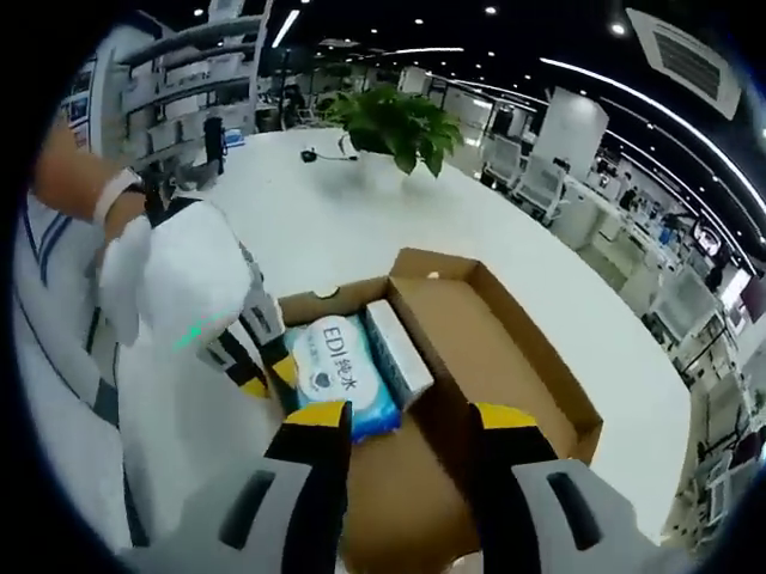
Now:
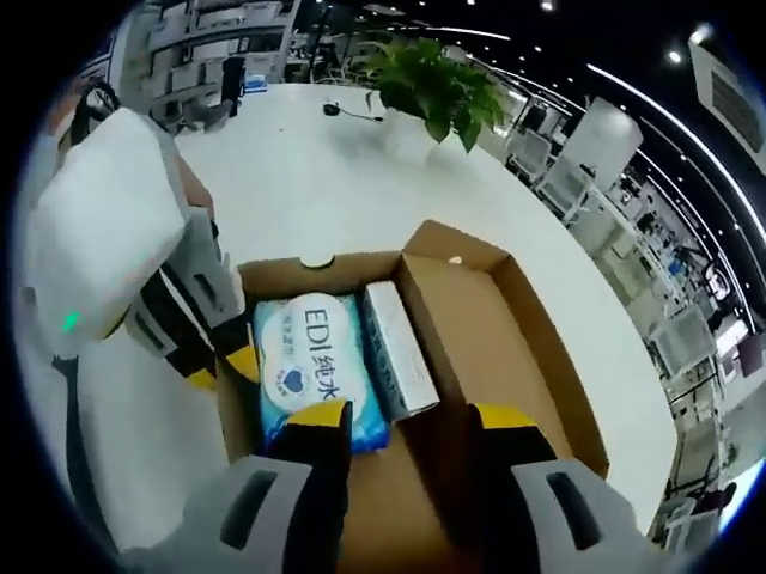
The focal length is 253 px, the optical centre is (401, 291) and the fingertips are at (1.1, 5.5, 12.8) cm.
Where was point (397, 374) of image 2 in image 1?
[400, 368]
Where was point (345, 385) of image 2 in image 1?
[361, 378]
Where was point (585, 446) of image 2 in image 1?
[579, 412]
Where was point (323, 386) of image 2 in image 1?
[345, 381]
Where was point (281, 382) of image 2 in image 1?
[313, 381]
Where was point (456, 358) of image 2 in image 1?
[442, 348]
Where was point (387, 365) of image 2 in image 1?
[391, 362]
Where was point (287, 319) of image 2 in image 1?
[310, 338]
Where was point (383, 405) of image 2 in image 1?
[393, 393]
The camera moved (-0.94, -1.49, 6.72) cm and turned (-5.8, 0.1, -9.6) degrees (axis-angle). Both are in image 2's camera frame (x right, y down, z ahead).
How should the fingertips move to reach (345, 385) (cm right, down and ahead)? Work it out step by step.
Same point in image 1: (361, 378)
Lens distortion: small
With the camera's turn undone = (361, 378) rotated by (5.8, -0.1, 9.6) degrees = (350, 343)
Disparity in y = 343 - 385 = -42 px
Pixels from centre = 343 - 291 = 52 px
Depth = (focal length · move down - pixels from centre · move ahead) / disparity = (253 · (-1.49) - 52 · 6.72) / (-42) = (-376.97 - 349.44) / (-42) = -726.41 / (-42) = 17.3 cm
Right of the camera ≈ -4.1 cm
Down from the camera ≈ 6.9 cm
From the fingertips = (right, down, depth) - fingertips = (-4.1, 6.9, 17.3) - (1.1, 5.5, 12.8) = (-5.2, 1.4, 4.5) cm
Would the fingertips close on that exact spot? no
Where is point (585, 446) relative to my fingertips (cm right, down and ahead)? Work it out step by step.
Same point in image 1: (579, 412)
Lens distortion: too large to triangulate
Estimated depth ≈ 18.7 cm
Right of the camera ≈ 20.9 cm
Down from the camera ≈ 17.6 cm
From the fingertips = (right, down, depth) - fingertips = (20.9, 17.6, 18.7) - (1.1, 5.5, 12.8) = (19.8, 12.1, 5.9) cm
Would the fingertips close on that exact spot? no
